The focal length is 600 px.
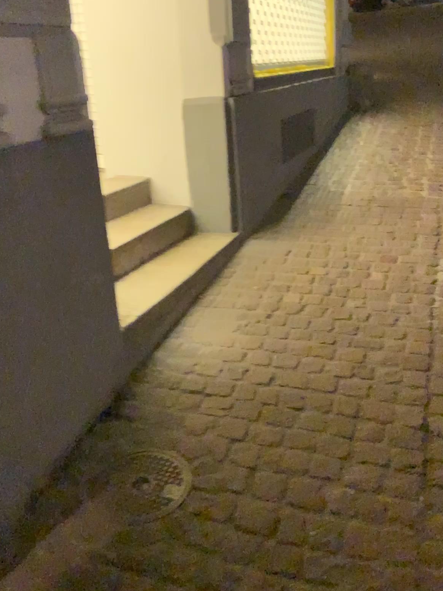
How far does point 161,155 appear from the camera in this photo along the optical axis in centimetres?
353

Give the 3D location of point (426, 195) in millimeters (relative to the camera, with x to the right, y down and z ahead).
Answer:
(1344, -655, 3961)

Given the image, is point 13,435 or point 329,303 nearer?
point 13,435

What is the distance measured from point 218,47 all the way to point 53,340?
2023 millimetres

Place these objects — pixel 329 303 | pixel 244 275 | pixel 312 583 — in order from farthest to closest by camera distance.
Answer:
pixel 244 275 → pixel 329 303 → pixel 312 583

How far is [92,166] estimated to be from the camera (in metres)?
1.95

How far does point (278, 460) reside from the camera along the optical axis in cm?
185

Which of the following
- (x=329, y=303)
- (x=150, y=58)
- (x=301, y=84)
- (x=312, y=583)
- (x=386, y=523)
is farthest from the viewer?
(x=301, y=84)

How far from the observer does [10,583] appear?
151 cm

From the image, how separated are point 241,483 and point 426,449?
0.58m

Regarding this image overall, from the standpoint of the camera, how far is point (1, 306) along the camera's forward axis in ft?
5.19

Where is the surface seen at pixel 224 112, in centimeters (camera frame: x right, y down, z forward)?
(2, -99, 325)

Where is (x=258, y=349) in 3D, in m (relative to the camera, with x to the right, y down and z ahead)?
(0.15, 0.22, 2.43)

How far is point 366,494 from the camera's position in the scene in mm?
1719

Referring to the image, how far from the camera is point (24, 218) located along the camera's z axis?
1.64 m

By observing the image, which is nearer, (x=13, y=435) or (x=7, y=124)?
(x=7, y=124)

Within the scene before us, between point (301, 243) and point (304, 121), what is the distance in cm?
162

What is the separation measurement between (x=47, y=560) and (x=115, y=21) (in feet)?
9.40

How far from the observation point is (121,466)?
6.13 ft

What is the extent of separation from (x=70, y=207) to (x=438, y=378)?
4.64 feet

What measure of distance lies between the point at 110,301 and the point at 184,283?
0.71 metres

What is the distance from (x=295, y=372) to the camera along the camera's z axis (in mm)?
2277

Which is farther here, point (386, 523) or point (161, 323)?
point (161, 323)
